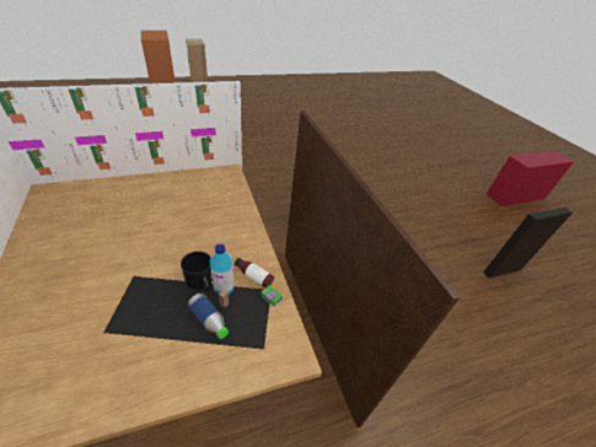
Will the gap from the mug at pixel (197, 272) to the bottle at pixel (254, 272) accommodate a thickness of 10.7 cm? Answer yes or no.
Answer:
no
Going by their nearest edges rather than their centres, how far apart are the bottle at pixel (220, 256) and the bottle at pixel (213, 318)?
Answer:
~4.2 cm
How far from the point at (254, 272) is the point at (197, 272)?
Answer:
~19.6 cm
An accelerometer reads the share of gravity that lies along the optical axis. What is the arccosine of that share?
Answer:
~49°
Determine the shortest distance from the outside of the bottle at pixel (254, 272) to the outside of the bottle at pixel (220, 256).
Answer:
~4.0 cm
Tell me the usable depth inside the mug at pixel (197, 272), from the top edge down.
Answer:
~7.6 cm
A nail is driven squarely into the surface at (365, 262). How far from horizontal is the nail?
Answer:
~0°
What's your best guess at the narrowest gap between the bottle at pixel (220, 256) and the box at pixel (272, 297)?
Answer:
~9.2 cm
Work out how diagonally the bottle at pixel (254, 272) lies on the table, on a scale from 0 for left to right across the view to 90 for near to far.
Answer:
~34°
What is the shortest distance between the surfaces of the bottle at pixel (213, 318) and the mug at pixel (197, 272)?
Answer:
~1.6 cm
